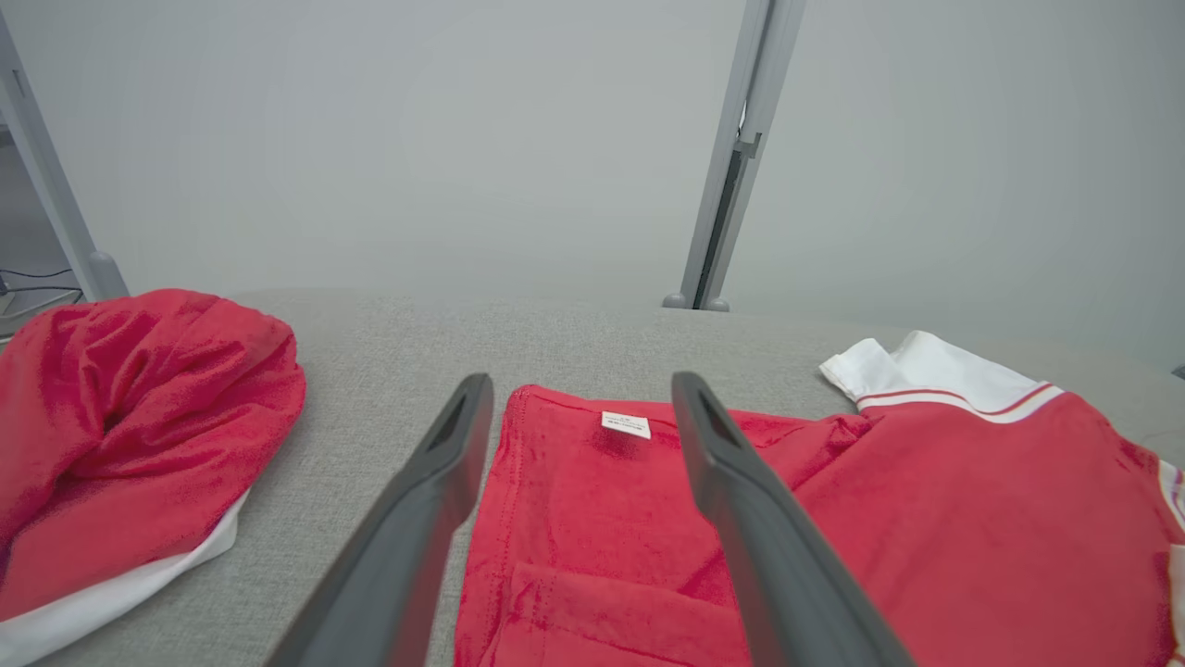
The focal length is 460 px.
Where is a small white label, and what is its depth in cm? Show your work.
Pixel: (631, 424)
Edge pixels: (602, 416), (649, 429)
Span in the image = √((649 − 602)² + (429 − 416)²) = 49 px
True span ≈ 2.7 cm
Depth = focal length × true span / span in the image = 460 × 2.7 / 49 = 25.3 cm
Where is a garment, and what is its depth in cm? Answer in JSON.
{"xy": [997, 515], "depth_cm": 22.8}
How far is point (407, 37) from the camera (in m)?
0.57
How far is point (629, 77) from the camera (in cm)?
60.4
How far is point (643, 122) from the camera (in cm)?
63.6
